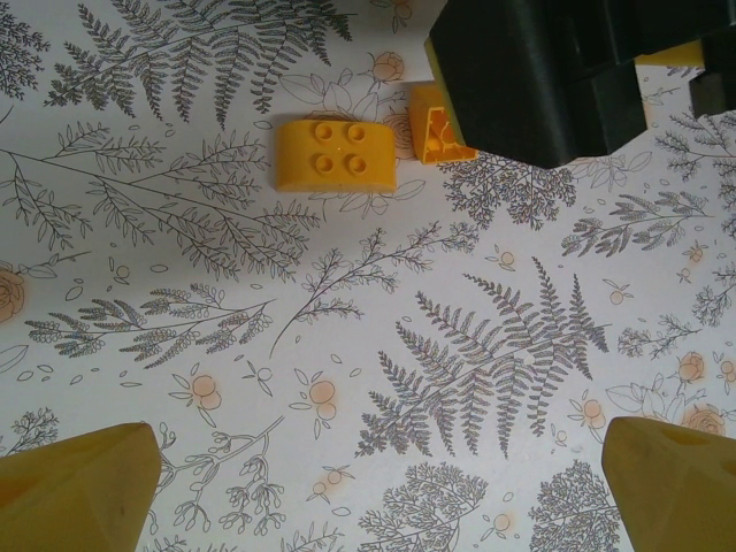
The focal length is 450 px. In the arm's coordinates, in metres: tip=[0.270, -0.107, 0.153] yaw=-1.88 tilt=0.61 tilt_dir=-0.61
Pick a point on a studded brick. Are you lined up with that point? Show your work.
Studded brick: at (335, 153)
Spot straight below the gripper: (324, 377)
Error right in the image ≈ 0.004 m
Error up in the image ≈ 0.110 m
Image right, in the arm's axes = (cos(yaw), sin(yaw)) = (cos(-1.88), sin(-1.88)) = (-0.304, -0.953)
Image up, in the arm's axes = (-sin(yaw), cos(yaw)) = (0.953, -0.304)
Move = error right × image right + error up × image up = 0.004 × (-0.304, -0.953) + 0.110 × (0.953, -0.304) = (0.104, -0.037) m
Goal = tip + move = (0.270, -0.107) + (0.104, -0.037) = (0.374, -0.144) m
Distance to move = √(0.104² + (-0.037)²) = 0.110 m
Lined up (within 0.02 m)? 0.110 ≥ 0.02, so no
